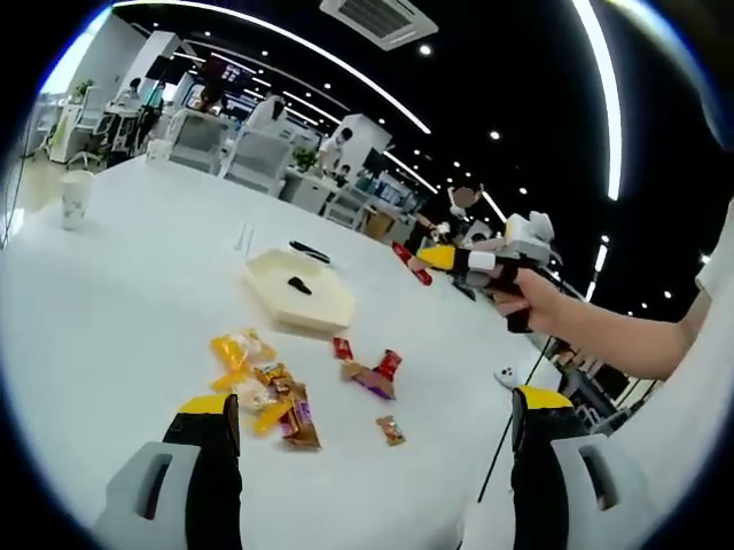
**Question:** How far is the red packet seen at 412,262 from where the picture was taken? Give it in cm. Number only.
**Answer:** 30.4

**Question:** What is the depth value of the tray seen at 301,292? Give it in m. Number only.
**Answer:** 0.427

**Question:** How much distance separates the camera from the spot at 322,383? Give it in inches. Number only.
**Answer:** 11.1

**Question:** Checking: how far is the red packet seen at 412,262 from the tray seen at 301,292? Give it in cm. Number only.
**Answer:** 22.2

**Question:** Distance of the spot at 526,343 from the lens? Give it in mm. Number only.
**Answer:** 1381

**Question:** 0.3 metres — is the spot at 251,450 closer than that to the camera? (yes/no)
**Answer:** yes

